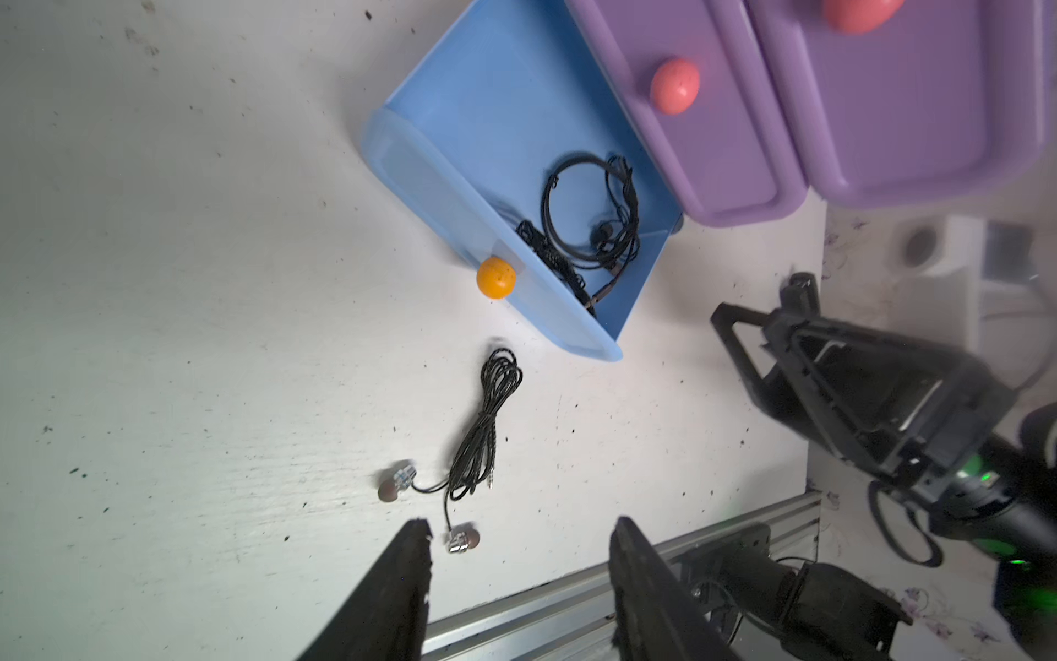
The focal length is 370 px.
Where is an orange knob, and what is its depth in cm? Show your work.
Pixel: (497, 276)
Endpoints: (479, 268), (513, 289)
Apparent size = √((513 − 479)² + (289 − 268)²) = 40 px
Physical size ≈ 2.3 cm
Depth = focal length × physical size / apparent size = 370 × 2.3 / 40 = 21.3 cm
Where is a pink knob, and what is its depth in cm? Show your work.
Pixel: (677, 79)
Endpoints: (653, 77), (696, 96)
Apparent size = √((696 − 653)² + (96 − 77)²) = 47 px
Physical size ≈ 2.3 cm
Depth = focal length × physical size / apparent size = 370 × 2.3 / 47 = 18.1 cm
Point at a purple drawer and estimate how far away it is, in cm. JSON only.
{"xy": [721, 150], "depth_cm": 21.0}
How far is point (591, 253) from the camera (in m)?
0.304
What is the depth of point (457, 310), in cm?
25.0
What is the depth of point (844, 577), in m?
0.379
